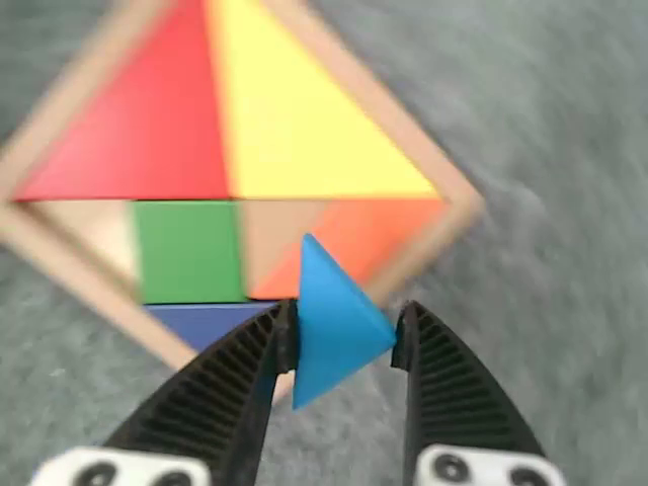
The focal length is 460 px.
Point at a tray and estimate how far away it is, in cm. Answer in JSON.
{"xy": [461, 208], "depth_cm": 16.5}
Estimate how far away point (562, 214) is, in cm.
17.3
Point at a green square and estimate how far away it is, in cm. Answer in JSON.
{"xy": [189, 250], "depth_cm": 15.9}
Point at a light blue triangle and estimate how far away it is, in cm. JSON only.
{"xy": [339, 328], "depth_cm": 12.3}
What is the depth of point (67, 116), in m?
0.14
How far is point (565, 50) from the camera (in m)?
0.16
